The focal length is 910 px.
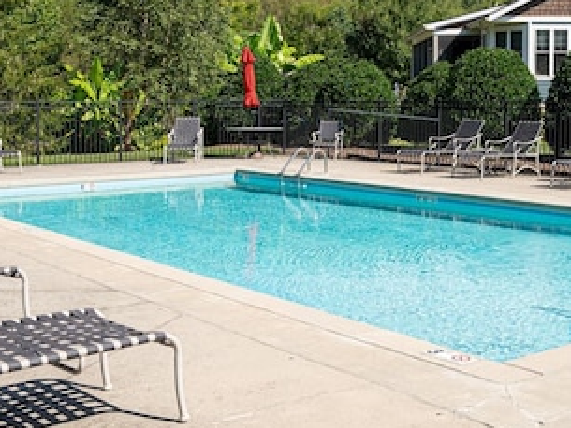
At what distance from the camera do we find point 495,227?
12.0 meters

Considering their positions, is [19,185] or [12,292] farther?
[19,185]

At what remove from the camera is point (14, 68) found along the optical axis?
22.5 m

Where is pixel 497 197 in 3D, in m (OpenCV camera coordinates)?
(2.97, -0.23, 12.61)

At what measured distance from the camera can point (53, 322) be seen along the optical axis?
4.38 meters

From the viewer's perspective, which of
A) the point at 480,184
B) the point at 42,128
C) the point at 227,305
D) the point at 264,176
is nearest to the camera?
the point at 227,305

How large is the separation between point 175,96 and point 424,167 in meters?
9.31

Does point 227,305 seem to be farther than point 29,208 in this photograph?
No

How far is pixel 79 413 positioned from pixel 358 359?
4.90 ft

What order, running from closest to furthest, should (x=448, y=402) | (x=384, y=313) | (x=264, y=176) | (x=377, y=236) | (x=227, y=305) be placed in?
1. (x=448, y=402)
2. (x=227, y=305)
3. (x=384, y=313)
4. (x=377, y=236)
5. (x=264, y=176)

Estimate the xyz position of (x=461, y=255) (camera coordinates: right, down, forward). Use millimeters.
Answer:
(1997, 472, 10273)

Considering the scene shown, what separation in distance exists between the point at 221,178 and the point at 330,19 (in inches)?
1330

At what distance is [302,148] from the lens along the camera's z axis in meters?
21.8

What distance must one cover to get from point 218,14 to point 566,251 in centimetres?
1680

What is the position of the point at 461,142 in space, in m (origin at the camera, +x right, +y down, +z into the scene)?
(3.41, -1.38, 17.45)

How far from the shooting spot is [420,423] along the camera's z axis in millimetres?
4017

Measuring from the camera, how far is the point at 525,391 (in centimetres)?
436

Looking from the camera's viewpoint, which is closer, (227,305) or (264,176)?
(227,305)

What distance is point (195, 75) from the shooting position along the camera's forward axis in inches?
952

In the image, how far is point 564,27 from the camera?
1043 inches

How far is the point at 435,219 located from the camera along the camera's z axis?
42.1 feet

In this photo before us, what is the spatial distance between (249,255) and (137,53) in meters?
14.2

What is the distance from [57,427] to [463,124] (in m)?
13.9
